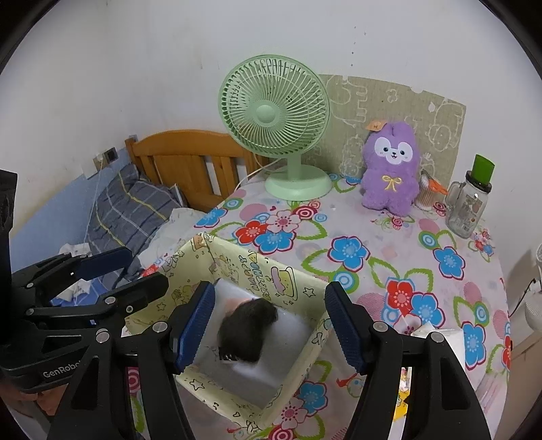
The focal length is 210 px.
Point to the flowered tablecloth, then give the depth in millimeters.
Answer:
[372, 257], 329 millimeters

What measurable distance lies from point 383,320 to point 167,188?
3.381 feet

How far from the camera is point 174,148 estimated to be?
31.52 inches

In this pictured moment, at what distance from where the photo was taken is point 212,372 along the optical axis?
0.210m

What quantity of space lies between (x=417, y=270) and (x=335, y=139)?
39.4 centimetres

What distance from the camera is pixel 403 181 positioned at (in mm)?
368

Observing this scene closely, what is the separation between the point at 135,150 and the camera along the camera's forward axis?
3.230 ft

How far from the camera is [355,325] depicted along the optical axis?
7.9 cm

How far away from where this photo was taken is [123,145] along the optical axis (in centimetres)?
100.7

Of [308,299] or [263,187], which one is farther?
[263,187]

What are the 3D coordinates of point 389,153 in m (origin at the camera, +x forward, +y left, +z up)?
(0.375, -0.258, 0.170)

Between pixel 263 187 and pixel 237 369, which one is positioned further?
pixel 263 187

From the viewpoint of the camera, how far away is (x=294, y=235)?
0.393 metres

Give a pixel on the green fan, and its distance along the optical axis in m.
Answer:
(274, 111), 0.317 m

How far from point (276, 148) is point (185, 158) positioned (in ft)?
1.958

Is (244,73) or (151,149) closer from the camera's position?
(244,73)

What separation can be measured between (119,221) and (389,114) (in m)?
1.091

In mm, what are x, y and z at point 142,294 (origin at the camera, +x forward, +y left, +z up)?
(109, 79, -39)

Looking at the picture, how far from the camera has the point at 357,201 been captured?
1.501 ft
